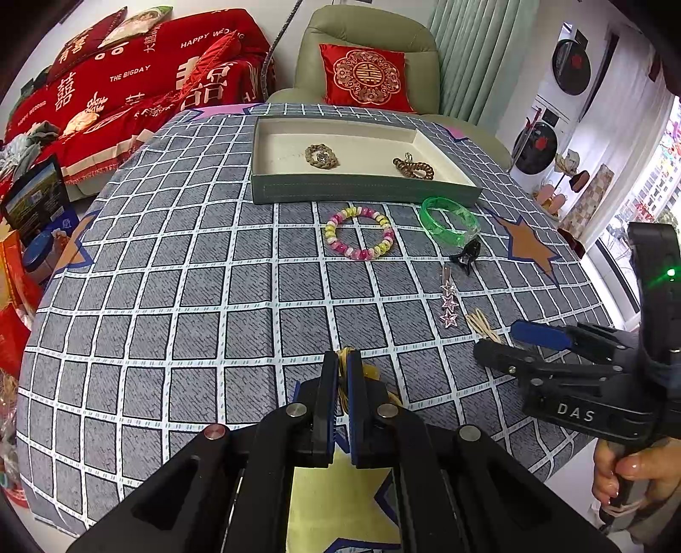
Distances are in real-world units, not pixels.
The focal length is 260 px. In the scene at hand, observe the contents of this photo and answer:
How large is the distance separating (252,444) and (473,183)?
375mm

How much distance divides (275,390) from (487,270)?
9.13 inches

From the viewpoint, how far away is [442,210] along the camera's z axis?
0.298 m

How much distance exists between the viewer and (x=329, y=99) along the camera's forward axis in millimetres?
892

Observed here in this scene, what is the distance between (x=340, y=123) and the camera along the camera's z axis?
372 mm

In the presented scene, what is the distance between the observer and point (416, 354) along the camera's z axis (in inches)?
7.05

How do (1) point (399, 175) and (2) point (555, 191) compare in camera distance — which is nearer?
(1) point (399, 175)

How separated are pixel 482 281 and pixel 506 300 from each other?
0.033 meters

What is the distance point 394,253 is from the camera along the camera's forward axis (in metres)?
0.236

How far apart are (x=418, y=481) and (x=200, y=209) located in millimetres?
277

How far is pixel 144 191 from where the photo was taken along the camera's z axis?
23.9cm

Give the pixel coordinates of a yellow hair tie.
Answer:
[369,374]

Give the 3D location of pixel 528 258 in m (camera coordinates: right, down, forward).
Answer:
(0.244, -0.043, 0.282)

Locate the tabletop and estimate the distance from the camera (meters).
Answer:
[170,297], 0.171 meters

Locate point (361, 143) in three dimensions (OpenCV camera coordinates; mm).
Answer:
(29, -239, 377)

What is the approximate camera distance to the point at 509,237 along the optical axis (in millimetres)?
301

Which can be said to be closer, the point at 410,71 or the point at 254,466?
the point at 254,466

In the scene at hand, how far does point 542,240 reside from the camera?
1.075ft

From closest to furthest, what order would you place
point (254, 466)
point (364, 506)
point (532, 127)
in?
1. point (254, 466)
2. point (364, 506)
3. point (532, 127)
